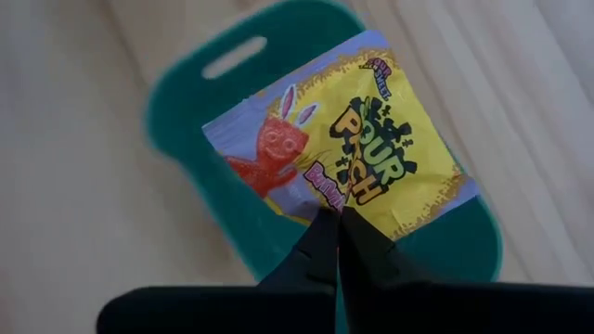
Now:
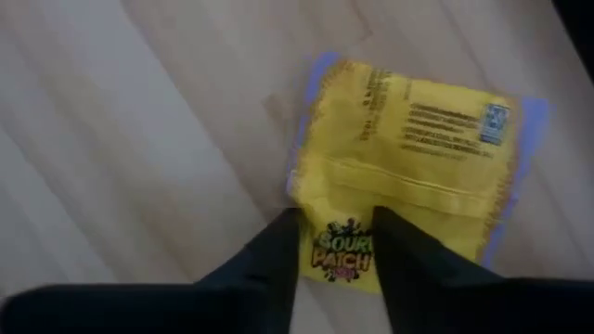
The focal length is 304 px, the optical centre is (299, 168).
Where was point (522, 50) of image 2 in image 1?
out of view
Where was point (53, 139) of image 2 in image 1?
[488, 46]
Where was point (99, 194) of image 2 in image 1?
[508, 76]
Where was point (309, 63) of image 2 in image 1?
out of view
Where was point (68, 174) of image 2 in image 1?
[493, 64]
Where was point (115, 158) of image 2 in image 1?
[517, 59]
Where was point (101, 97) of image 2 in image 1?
[513, 29]
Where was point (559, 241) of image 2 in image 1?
out of view
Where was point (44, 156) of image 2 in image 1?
[483, 54]
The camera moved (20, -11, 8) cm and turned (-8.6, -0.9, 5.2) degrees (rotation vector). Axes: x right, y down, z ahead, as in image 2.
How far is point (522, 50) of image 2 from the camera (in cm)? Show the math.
In image 1: out of view, so can't triangulate
Depth by eye ≈ 10.4 cm
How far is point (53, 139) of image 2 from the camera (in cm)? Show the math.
In image 1: (488, 46)
Lens distortion: small
With the camera's turn undone = (488, 46) rotated by (8.6, 0.9, -5.2) degrees = (495, -32)
Shift in x = 495 - 53 = 442 px
Pixels from centre = 495 - 299 = 196 px
Depth = (focal length × move right - pixels from centre × move ahead) / shift = (304 × 20 - 196 × 8) / 442 = (6080 - 1568) / 442 = 4512 / 442 = 10.2 cm
